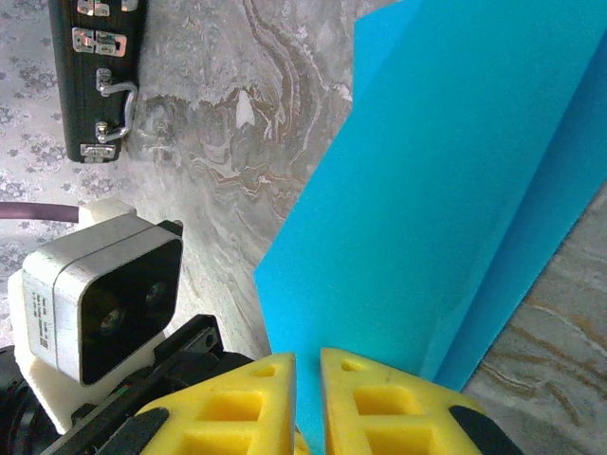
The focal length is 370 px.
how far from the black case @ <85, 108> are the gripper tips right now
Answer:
42.3 cm
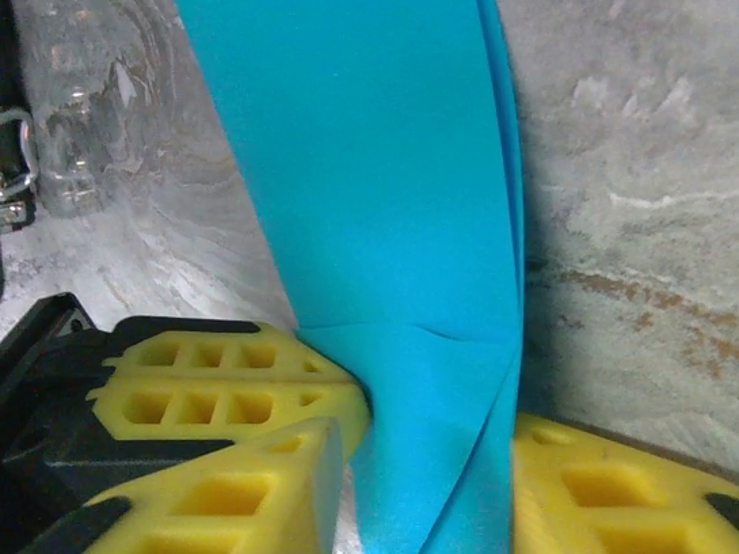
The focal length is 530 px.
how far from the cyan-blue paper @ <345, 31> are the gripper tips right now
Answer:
7.8 cm
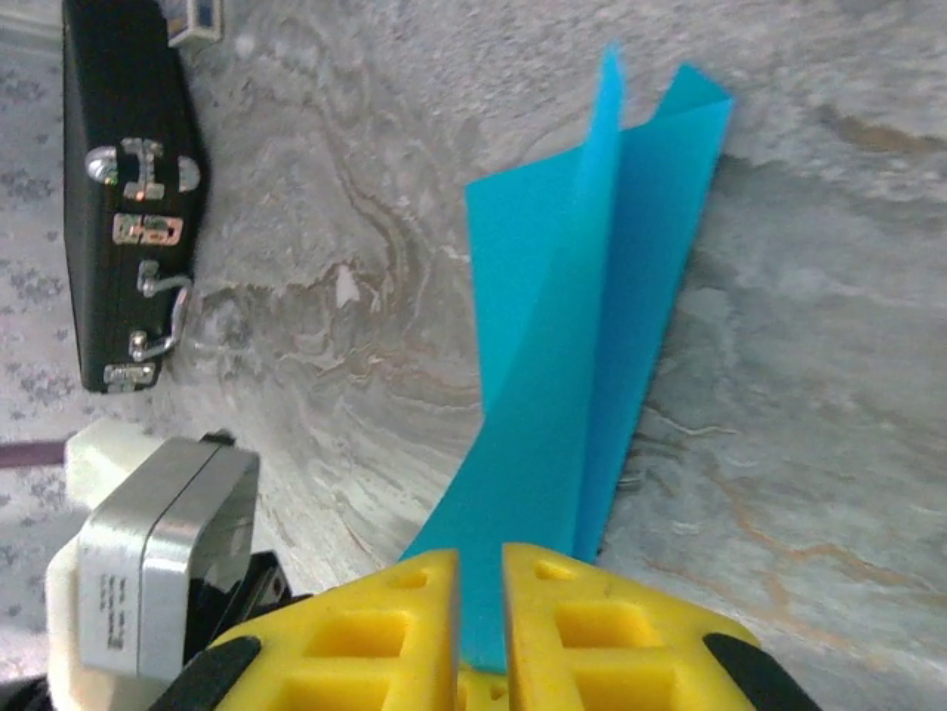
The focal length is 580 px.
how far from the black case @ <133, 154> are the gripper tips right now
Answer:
37.8 cm
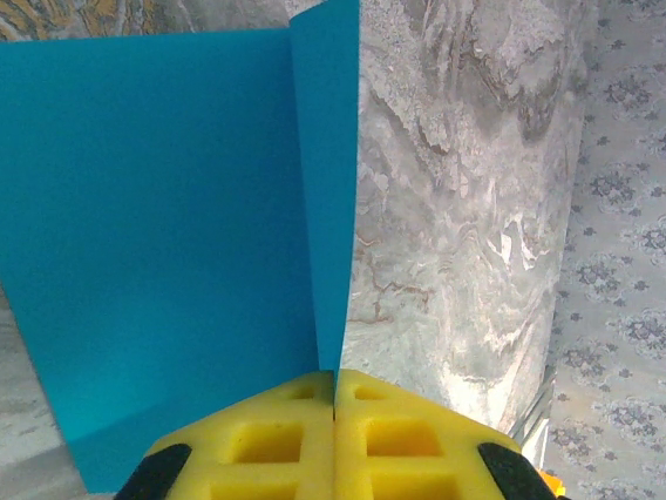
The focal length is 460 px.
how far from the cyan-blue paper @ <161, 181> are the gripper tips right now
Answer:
6.2 cm
